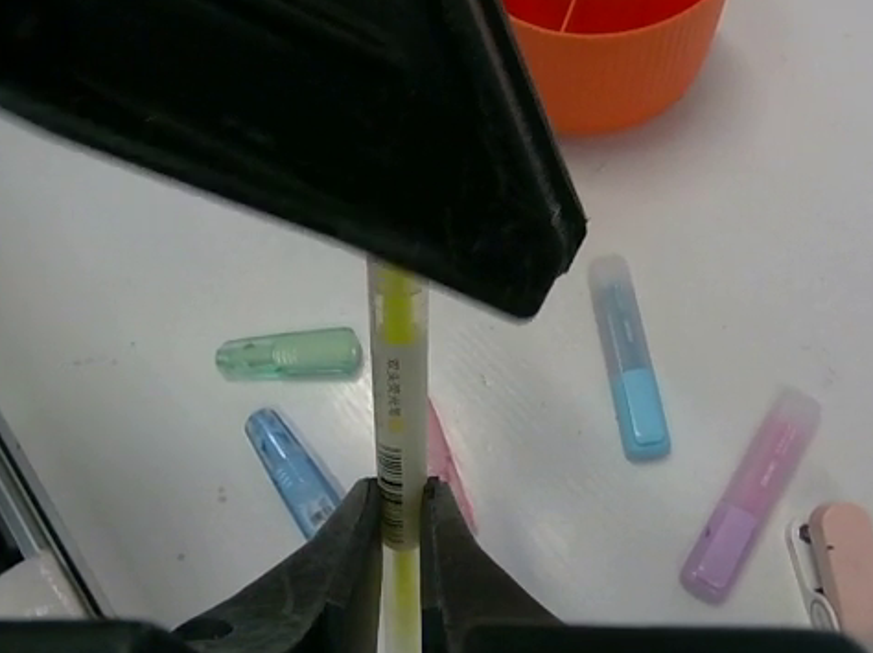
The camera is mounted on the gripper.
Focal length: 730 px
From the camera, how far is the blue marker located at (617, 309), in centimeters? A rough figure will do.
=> 40 centimeters
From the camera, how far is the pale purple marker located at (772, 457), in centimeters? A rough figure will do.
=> 37 centimeters
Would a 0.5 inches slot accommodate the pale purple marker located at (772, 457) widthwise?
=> No
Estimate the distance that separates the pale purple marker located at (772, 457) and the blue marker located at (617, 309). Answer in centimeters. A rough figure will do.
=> 11 centimeters
